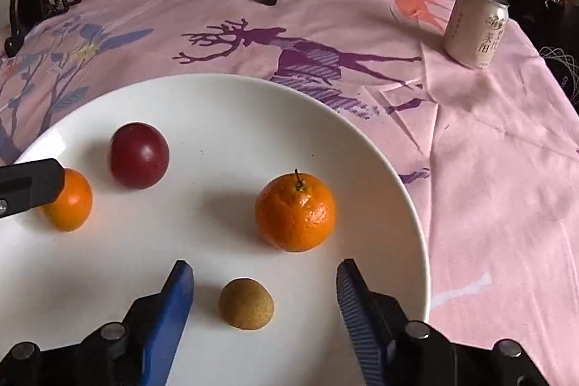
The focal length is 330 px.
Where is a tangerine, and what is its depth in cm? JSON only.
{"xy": [293, 210], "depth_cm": 15.2}
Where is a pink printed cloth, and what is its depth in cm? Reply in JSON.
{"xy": [502, 171], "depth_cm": 21.2}
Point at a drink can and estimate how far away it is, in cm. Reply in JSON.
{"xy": [481, 12], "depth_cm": 25.3}
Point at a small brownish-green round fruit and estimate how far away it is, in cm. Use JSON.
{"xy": [246, 304], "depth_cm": 13.7}
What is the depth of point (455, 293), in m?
0.16
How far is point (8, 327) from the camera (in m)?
0.13
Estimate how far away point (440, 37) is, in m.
0.34
